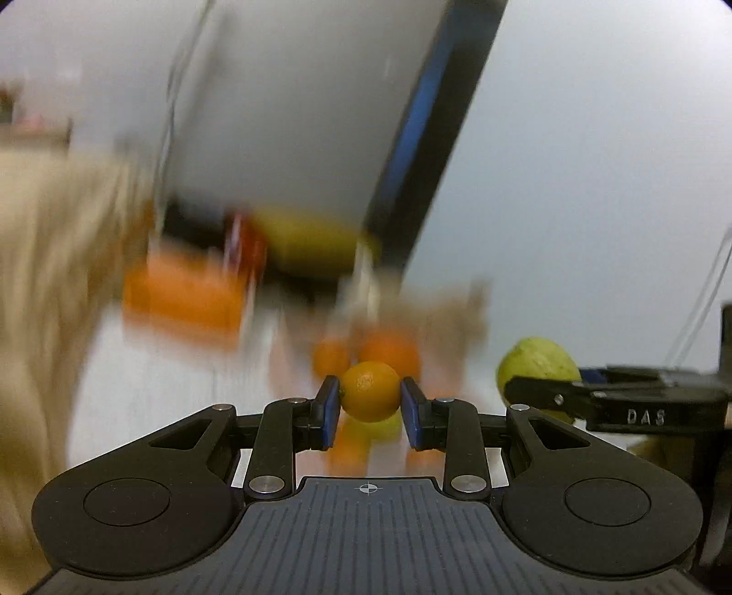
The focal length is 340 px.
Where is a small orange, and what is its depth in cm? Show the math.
Location: (369, 385)
Edge pixels: (370, 361), (370, 422)
Apparent size = 422 - 361 = 61 px
True size: about 2.6 cm
Depth = focal length * true size / apparent size = 340 * 2.6 / 61 = 14.5 cm
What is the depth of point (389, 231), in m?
2.835
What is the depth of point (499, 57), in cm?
80.9
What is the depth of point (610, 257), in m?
0.562
